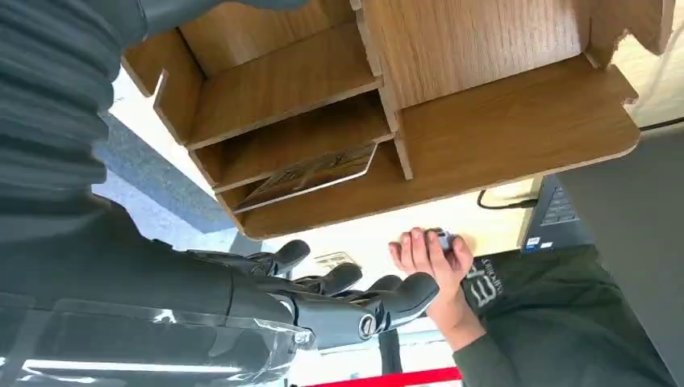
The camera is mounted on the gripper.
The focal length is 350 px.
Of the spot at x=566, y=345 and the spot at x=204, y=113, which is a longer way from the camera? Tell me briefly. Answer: The spot at x=566, y=345 is further.
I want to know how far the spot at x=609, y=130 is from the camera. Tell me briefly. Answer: Its depth is about 5.8 inches.
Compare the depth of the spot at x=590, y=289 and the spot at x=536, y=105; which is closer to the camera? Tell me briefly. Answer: The spot at x=536, y=105 is nearer the lens.
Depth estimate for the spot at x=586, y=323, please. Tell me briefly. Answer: Around 25.0 inches.
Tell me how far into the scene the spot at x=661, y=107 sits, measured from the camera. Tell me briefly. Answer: 12.6 inches from the camera.
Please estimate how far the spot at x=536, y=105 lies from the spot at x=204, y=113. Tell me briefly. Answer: Looks like 6.5 inches.
